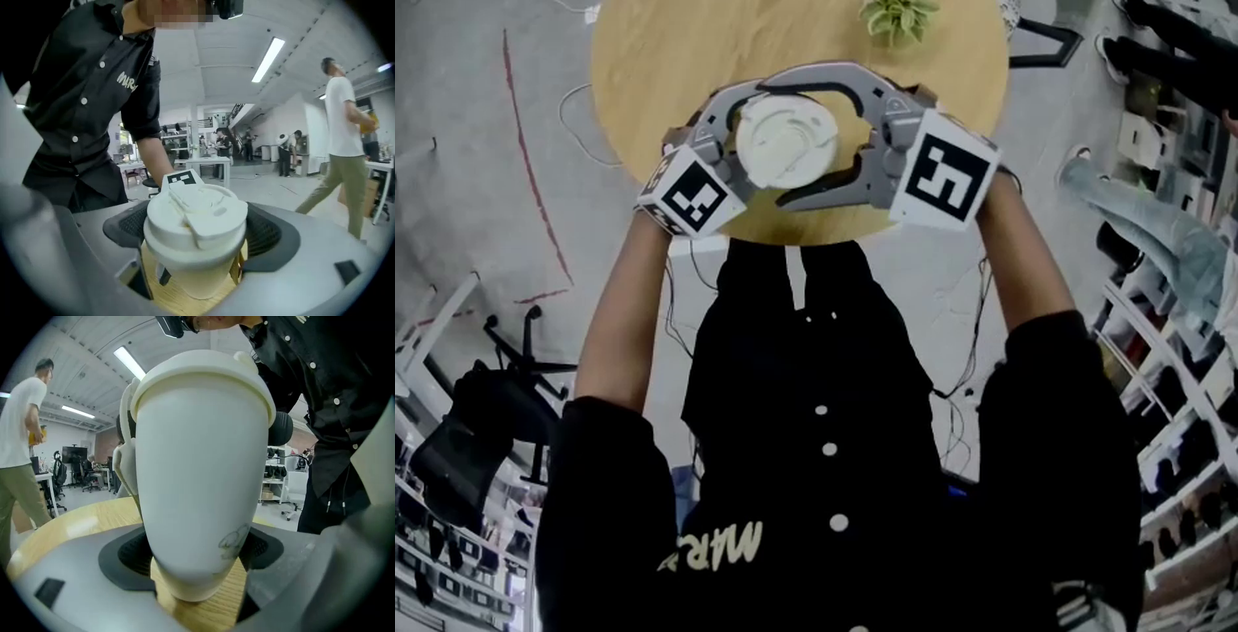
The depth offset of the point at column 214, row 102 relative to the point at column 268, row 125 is -2 ft.
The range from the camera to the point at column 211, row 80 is 7 ft.
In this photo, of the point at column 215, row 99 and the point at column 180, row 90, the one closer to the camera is the point at column 180, row 90.
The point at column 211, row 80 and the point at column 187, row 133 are 6 ft apart.
